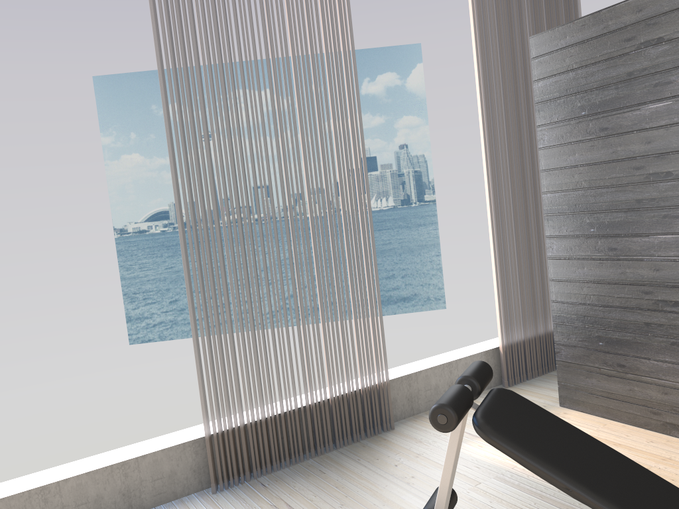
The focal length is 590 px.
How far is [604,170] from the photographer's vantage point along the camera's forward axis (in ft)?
9.95

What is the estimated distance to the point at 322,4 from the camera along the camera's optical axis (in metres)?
3.13

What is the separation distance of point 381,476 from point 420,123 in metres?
30.9

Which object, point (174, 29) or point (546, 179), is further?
point (546, 179)

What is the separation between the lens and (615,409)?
316 cm

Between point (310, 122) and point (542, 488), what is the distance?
2070 mm

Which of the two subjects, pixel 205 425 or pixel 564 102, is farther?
pixel 564 102

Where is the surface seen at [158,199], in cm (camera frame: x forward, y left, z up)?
(3208, 986, 298)

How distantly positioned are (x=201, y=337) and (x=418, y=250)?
99.8ft

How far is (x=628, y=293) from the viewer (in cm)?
301

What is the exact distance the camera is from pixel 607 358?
10.4 ft

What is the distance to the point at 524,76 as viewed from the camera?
3.98 meters

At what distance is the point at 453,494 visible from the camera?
2.03 meters

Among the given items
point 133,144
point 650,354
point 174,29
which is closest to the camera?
point 174,29

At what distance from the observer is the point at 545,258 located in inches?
161

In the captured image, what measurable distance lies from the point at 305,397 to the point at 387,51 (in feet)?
103

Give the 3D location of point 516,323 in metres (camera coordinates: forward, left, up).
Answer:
(3.94, -1.19, -0.46)

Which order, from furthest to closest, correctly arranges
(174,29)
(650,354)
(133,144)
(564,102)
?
(133,144)
(564,102)
(650,354)
(174,29)

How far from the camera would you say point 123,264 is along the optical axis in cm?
3228

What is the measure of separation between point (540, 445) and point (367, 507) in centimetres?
120

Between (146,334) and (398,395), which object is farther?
(146,334)

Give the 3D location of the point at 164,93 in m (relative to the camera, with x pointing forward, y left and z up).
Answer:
(2.69, 0.80, 0.74)

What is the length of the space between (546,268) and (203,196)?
2.48 metres
